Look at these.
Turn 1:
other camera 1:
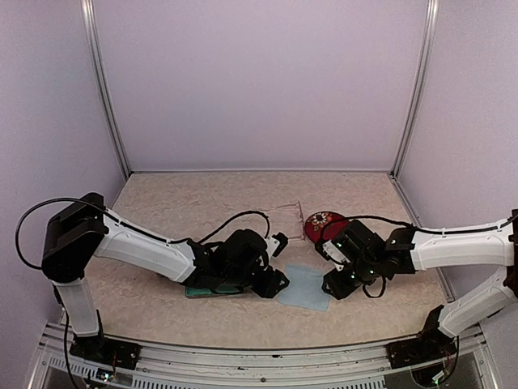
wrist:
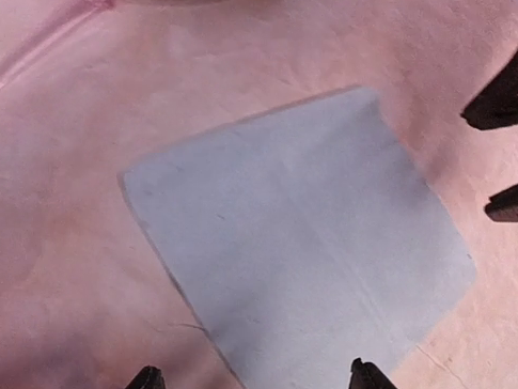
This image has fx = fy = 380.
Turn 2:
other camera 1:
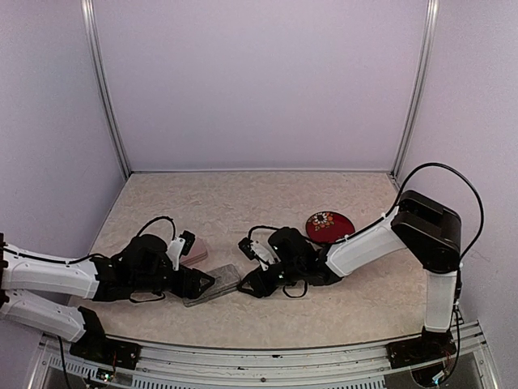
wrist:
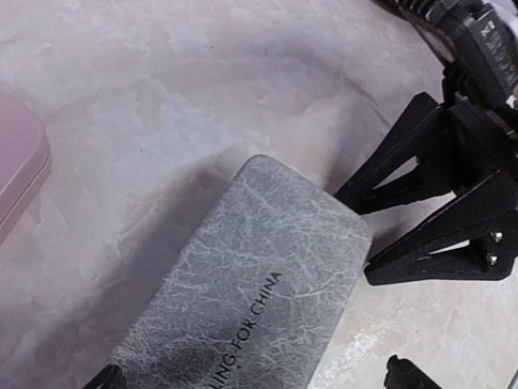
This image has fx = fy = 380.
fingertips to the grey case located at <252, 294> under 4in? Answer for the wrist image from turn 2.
Yes
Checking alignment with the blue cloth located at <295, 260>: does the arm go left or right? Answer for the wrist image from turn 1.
Right
